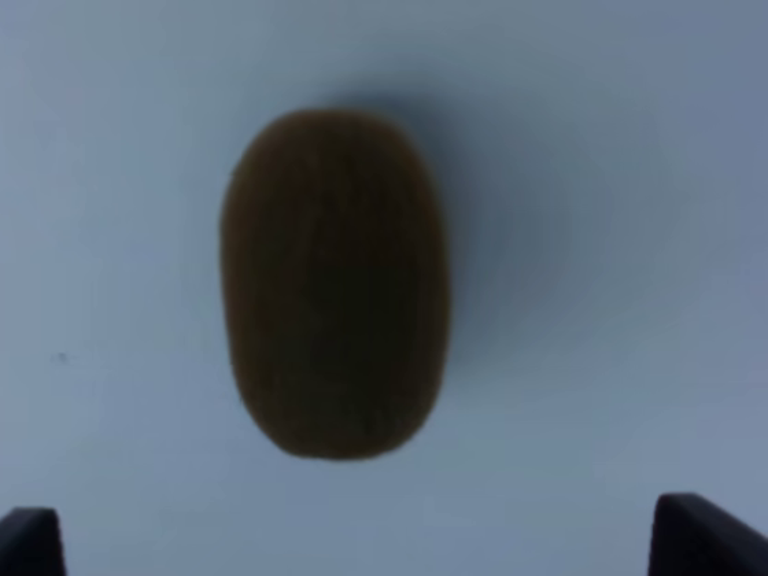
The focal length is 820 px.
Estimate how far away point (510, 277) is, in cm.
21.7
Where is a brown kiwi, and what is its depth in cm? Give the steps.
Location: (336, 281)
Opposite edges: (324, 108), (347, 458)
Size in pixels = sqrt((347 - 324)^2 + (458 - 108)^2) = 351 px
Actual size ≈ 8.1 cm
Depth = focal length * actual size / size in pixels = 820 * 8.1 / 351 = 18.9 cm
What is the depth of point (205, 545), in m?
0.259
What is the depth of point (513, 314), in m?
0.220
